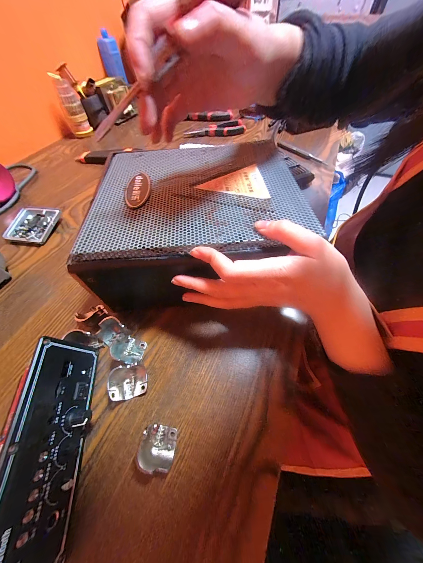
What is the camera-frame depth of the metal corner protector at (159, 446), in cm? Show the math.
Edge pixels: (154, 423), (154, 474)
True size across the view ≈ 4.4 cm
Size in pixels = 474 - 423 = 51 px
Focal length ≈ 190 px
Distance = focal length * true size / size in pixels = 190 * 4.4 / 51 = 16.4 cm
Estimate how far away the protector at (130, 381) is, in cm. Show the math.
Edge pixels: (106, 382), (147, 382)
True size across the view ≈ 4.2 cm
Size in pixels = 147 - 106 = 41 px
Distance = focal length * true size / size in pixels = 190 * 4.2 / 41 = 19.5 cm
